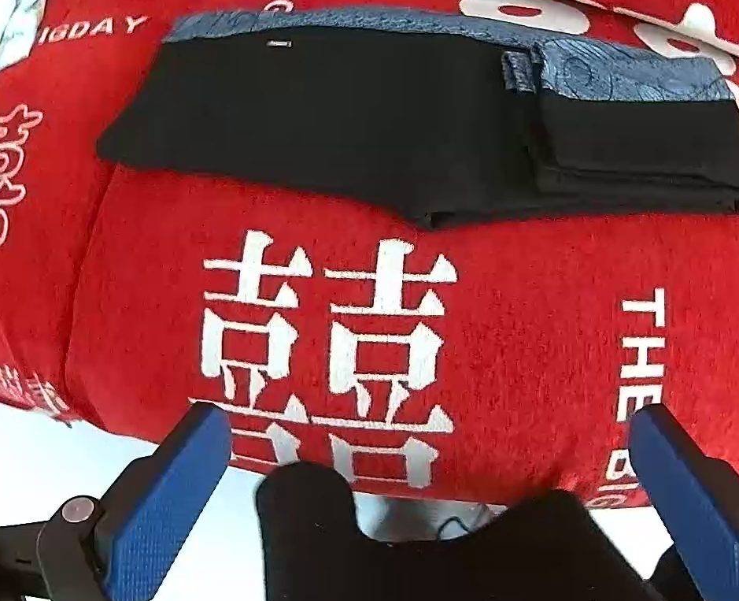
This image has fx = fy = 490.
the red sofa seat at (x=504, y=327) to the spot at pixel (x=471, y=101) straight line (inches): 7.5
z offset the spot at pixel (x=109, y=14) from the spot at pixel (x=126, y=335) (inches): 3.3
estimated 3D distance, the spot at pixel (x=297, y=483) to the spot at pixel (x=469, y=42) (inches): 16.3
the spot at pixel (x=297, y=483) z distance from camera (inches): 15.0
lens-to-red sofa seat at (x=504, y=327) distance (inches): 14.2
the spot at pixel (x=425, y=81) distance from lens (inches): 15.2
line length the spot at pixel (x=425, y=81) to the spot at pixel (x=126, y=335) (inches): 13.5
